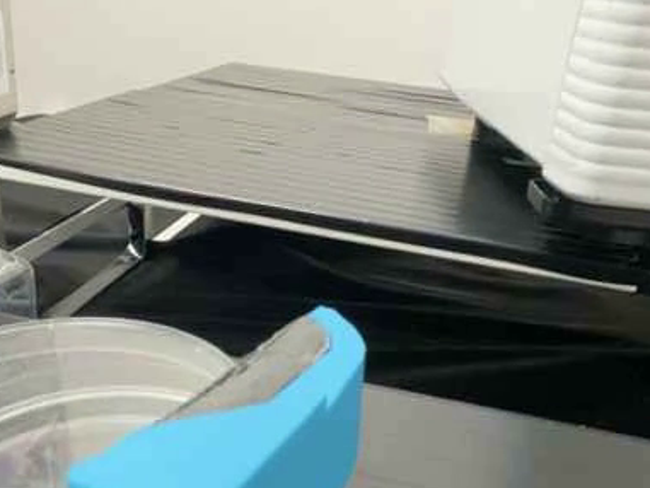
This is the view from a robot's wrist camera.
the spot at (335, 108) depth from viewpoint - 73.2 centimeters
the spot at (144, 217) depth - 80.0 centimeters
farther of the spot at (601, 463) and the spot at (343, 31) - the spot at (343, 31)
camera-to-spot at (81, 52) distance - 118.8 centimeters
